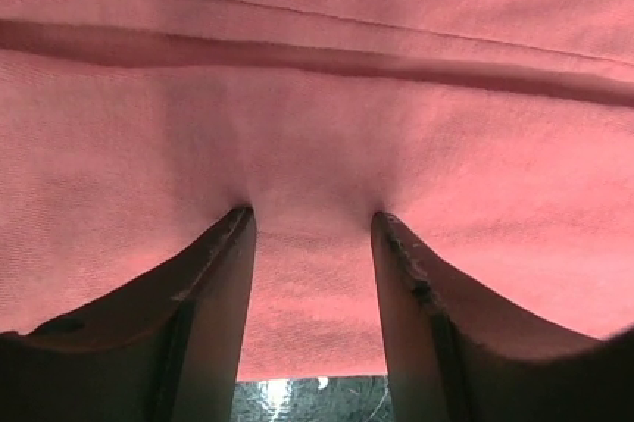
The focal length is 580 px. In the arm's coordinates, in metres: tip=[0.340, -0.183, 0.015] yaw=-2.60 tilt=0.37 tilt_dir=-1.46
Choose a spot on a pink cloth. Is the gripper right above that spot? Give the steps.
Pink cloth: pixel (486, 16)
Spot straight below the gripper: (307, 216)
Gap right in the picture ≈ 0.041 m
Gap up in the picture ≈ 0.053 m
Picture right, in the arm's axes = (cos(yaw), sin(yaw)) = (cos(-2.60), sin(-2.60)) = (-0.857, -0.516)
Picture up, in the arm's axes = (-sin(yaw), cos(yaw)) = (0.516, -0.857)
Move = gap right × picture right + gap up × picture up = 0.041 × (-0.857, -0.516) + 0.053 × (0.516, -0.857) = (-0.008, -0.067) m
Target = tip + move = (0.340, -0.183) + (-0.008, -0.067) = (0.332, -0.250) m
Distance to move = √((-0.008)² + (-0.067)²) = 0.067 m
Lined up (within 0.02 m)? 0.067 ≥ 0.02, so no
